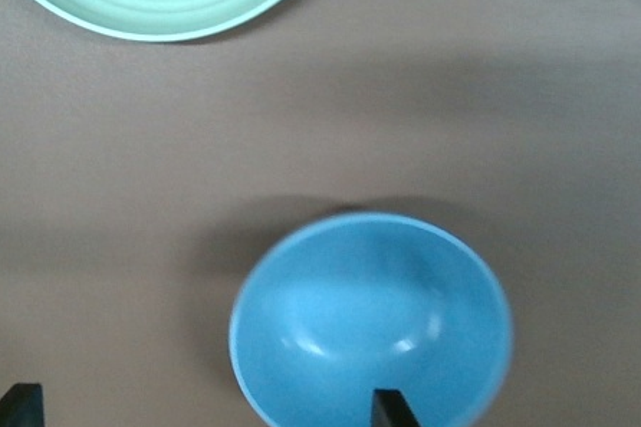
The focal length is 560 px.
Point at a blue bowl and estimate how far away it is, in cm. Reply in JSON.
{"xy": [368, 302], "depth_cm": 32.0}
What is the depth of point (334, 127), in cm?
29.9
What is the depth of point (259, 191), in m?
0.311
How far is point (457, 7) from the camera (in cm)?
27.7
